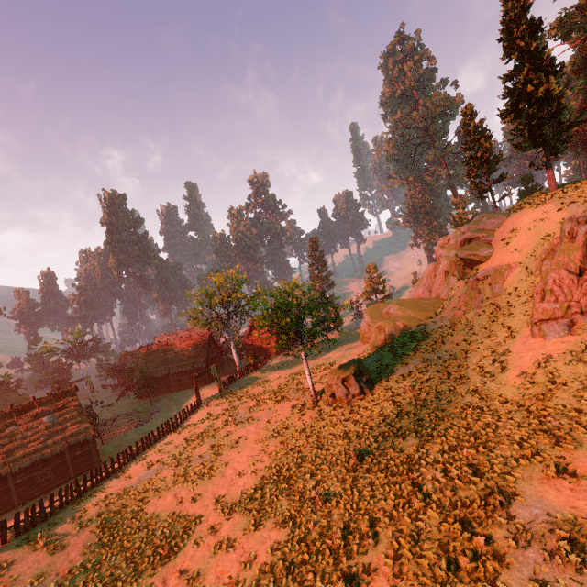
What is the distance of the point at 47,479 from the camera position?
27.2 m

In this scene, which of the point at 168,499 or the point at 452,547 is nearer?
the point at 452,547

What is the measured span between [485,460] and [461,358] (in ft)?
32.0

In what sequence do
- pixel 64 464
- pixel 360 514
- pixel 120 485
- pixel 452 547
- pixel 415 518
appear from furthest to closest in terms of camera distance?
pixel 64 464, pixel 120 485, pixel 360 514, pixel 415 518, pixel 452 547

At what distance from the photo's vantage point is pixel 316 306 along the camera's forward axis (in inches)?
1017

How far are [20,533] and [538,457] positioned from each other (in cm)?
2694

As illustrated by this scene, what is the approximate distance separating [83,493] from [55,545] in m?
5.55

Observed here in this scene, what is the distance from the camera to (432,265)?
44.6 m

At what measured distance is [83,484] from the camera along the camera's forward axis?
21.3 metres

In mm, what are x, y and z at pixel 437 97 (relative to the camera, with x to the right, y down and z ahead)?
(30842, -42075, 63062)

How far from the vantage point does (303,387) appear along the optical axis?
101ft

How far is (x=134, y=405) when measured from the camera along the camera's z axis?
46031mm

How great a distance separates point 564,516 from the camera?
341 inches

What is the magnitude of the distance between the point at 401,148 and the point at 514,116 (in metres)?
58.1

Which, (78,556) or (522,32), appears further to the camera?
(522,32)

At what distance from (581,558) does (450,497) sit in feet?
12.1

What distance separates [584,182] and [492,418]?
2354 centimetres

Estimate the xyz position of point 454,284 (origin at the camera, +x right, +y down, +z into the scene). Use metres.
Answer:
(17.84, -0.97, 32.53)

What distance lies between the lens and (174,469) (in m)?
21.5

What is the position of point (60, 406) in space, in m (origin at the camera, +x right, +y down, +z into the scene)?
(-24.27, 11.78, 30.52)

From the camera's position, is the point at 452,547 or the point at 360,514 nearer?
the point at 452,547

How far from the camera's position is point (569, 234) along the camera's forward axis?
1778 cm

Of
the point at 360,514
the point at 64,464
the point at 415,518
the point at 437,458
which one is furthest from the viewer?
the point at 64,464
